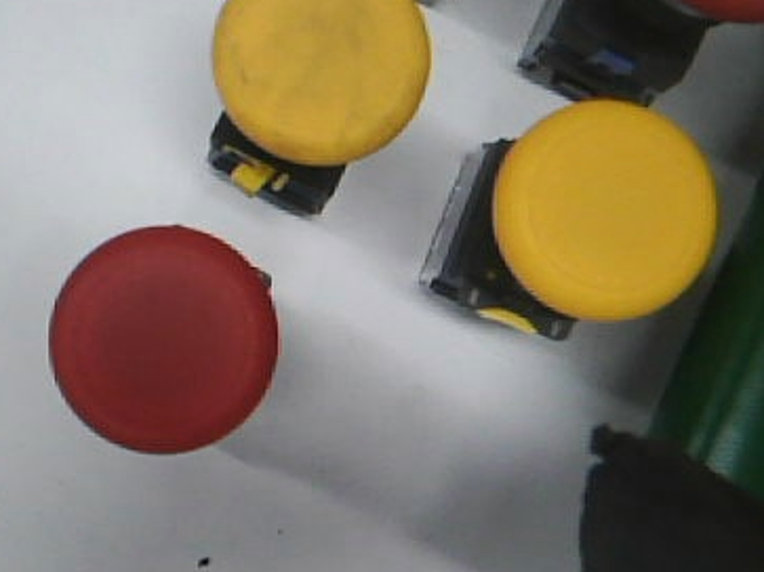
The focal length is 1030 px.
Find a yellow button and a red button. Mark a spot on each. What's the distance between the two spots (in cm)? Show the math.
Yellow button: at (323, 53), depth ≈ 17.7 cm
Red button: at (163, 331), depth ≈ 17.2 cm
Difference across the image ≈ 5.4 cm
Depth difference = 17.7 - 17.2 = 0.5 cm
Distance = √(difference across the image² + depth difference²) = √(5.4² + 0.5²) = 5.4 cm
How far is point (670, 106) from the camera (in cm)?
25.7
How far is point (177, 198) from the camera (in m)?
0.25
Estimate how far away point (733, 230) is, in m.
0.25
